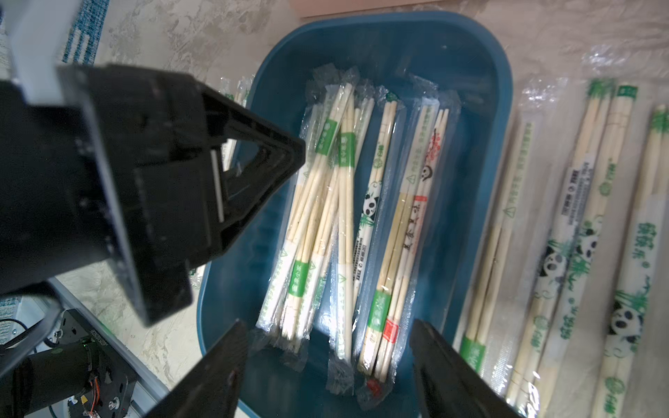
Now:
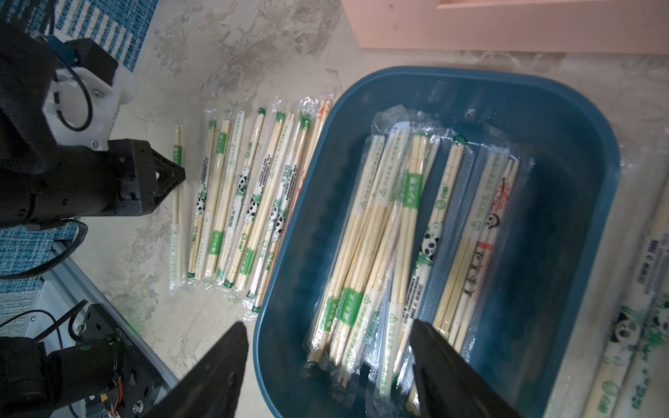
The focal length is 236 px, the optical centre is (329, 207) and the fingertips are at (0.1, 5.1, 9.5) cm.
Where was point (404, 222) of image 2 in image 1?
[343, 184]
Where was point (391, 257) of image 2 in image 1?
[334, 220]
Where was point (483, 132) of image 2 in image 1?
[413, 86]
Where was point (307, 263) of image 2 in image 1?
[259, 238]
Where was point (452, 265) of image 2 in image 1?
[392, 222]
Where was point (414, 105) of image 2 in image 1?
[343, 65]
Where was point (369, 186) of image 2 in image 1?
[310, 155]
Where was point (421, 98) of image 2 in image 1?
[348, 57]
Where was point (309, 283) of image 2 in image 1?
[261, 258]
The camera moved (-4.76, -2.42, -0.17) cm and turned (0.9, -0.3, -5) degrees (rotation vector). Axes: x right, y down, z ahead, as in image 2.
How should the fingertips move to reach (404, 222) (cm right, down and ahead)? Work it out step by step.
In image 1: (343, 184)
Lens distortion: small
Corrected for the turn = (343, 184) rotated by (-0.9, 0.3, 5) degrees = (346, 189)
Disparity in x = 346 - 404 = -58 px
Pixels from centre = 346 - 329 = 17 px
Depth = (focal length · move right - pixels from centre · move ahead) / disparity = (236 · (-4.76) - 17 · (-0.17)) / (-58) = (-1123.36 - (-2.89)) / (-58) = -1120.47 / (-58) = 19.3 cm
Right of the camera = (x - centre x) · depth / focal length = (404 - 329) · 19.3 / 236 = 6.1 cm
Down from the camera = (y - centre y) · depth / focal length = (222 - 207) · 19.3 / 236 = 1.2 cm
Offset = (right, down, depth) - fingertips = (6.1, 1.2, 19.3) - (0.1, 5.1, 9.5) = (6.0, -3.9, 9.8) cm
Would closing now pinch that exact spot? no
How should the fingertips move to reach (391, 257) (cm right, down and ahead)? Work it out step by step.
In image 1: (334, 220)
Lens distortion: small
Corrected for the turn = (334, 220) rotated by (-0.9, 0.3, 5) degrees = (334, 224)
Disparity in x = 334 - 391 = -57 px
Pixels from centre = 334 - 329 = 5 px
Depth = (focal length · move right - pixels from centre · move ahead) / disparity = (236 · (-4.76) - 5 · (-0.17)) / (-57) = (-1123.36 - (-0.85)) / (-57) = -1122.51 / (-57) = 19.7 cm
Right of the camera ≈ 5.1 cm
Down from the camera ≈ 3.9 cm
Offset = (right, down, depth) - fingertips = (5.1, 3.9, 19.7) - (0.1, 5.1, 9.5) = (5.0, -1.2, 10.2) cm
Would closing now pinch that exact spot? no
